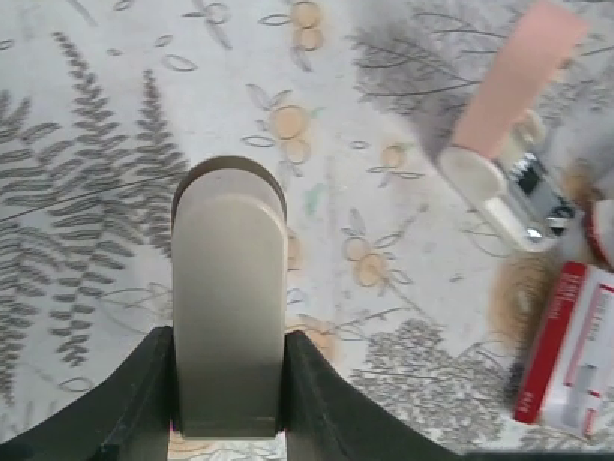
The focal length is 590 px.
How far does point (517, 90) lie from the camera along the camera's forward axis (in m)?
0.17

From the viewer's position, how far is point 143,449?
0.08 m

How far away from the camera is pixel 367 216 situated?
215 mm

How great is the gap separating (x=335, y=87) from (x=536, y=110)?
0.09 metres

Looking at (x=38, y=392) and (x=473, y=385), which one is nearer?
(x=38, y=392)

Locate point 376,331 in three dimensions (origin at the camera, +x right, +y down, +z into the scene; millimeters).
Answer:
(25, 38, 219)

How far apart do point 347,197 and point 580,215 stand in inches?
4.41

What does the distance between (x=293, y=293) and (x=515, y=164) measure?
9.2cm

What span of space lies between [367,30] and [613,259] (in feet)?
0.47

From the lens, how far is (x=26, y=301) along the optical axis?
0.17 meters

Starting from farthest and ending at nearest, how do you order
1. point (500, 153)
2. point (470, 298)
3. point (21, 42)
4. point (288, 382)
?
point (470, 298) → point (500, 153) → point (21, 42) → point (288, 382)

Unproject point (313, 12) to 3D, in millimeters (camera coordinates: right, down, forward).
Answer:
(2, -73, 204)

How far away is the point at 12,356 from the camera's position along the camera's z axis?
6.46 inches

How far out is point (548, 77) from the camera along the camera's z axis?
161 mm

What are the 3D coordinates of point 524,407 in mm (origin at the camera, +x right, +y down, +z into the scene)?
(86, 71, 237)

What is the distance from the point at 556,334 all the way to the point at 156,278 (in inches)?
6.25

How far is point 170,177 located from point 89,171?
0.03m

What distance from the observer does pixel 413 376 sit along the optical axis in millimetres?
227

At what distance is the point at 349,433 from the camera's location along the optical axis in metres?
0.08

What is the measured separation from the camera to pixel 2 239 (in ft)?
0.53

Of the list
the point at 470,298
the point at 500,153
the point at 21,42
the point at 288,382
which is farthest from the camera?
the point at 470,298

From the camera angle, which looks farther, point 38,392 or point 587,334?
point 587,334
